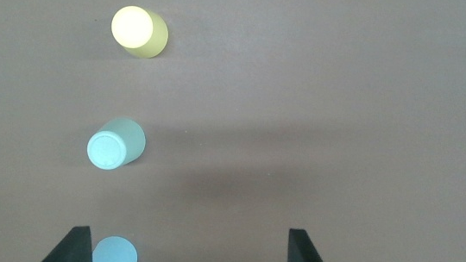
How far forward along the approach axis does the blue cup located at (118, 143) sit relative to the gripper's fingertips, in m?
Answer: Something like 0.308 metres.
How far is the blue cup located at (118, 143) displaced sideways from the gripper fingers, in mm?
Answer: 123 millimetres left or so.
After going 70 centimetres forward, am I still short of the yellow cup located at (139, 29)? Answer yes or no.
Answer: No.
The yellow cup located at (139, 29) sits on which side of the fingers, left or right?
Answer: I'm going with left.
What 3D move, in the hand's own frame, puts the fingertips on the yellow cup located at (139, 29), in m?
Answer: The gripper should go 0.088 metres left, 0.141 metres up and 0.303 metres forward.
